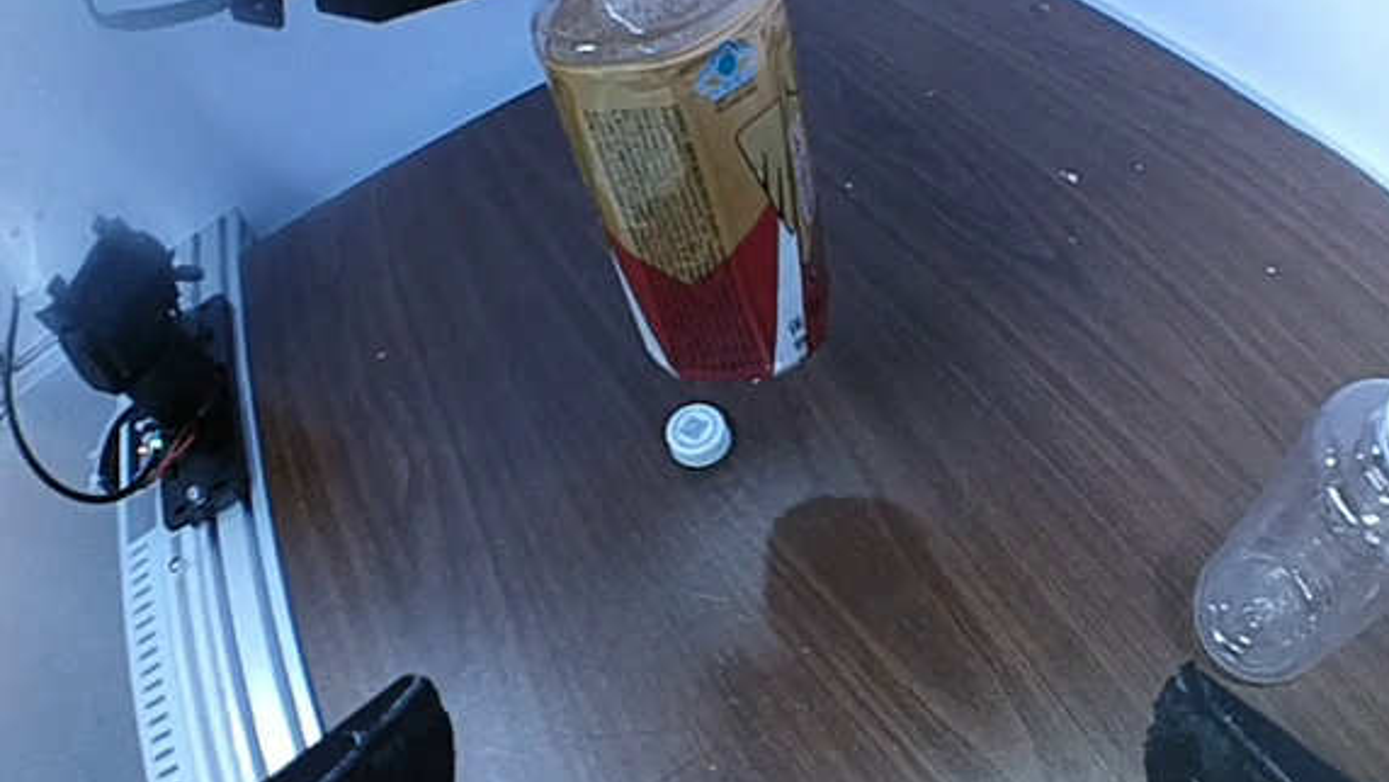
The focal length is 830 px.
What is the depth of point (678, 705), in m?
0.324
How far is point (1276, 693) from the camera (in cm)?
28.2
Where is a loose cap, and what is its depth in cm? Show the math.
Location: (700, 431)
Opposite edges: (685, 409), (713, 466)
Apparent span = √((713 − 685)² + (466 − 409)²) = 64 px
Real span ≈ 3.2 cm
Depth = focal length × real span ÷ apparent span = 830 × 3.2 ÷ 64 = 41.5 cm
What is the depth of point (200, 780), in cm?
30.2
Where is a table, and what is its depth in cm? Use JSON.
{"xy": [489, 525], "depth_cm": 39.3}
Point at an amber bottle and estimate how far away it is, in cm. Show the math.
Location: (707, 185)
Opposite edges: (595, 201), (806, 127)
Apparent span = √((806 − 595)² + (201 − 127)²) = 224 px
Real span ≈ 6.4 cm
Depth = focal length × real span ÷ apparent span = 830 × 6.4 ÷ 224 = 23.7 cm
